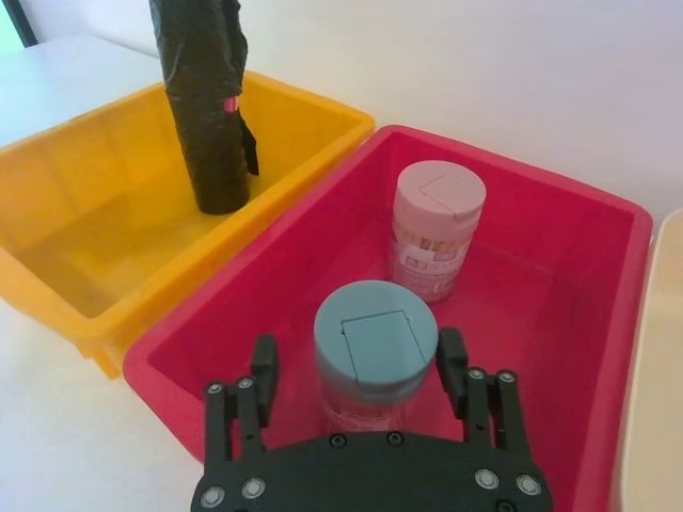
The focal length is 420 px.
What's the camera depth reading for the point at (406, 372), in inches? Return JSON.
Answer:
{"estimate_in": 6.1}
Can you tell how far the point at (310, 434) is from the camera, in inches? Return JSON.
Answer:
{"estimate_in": 8.6}
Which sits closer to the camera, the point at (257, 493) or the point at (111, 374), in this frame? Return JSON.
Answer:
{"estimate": "point at (257, 493)"}
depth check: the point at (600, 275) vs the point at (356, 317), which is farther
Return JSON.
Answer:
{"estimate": "point at (600, 275)"}
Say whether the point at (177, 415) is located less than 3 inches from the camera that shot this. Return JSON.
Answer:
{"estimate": false}
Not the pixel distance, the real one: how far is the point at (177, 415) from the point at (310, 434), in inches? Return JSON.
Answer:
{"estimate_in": 3.3}
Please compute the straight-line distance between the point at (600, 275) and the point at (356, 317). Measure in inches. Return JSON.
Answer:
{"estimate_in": 7.3}
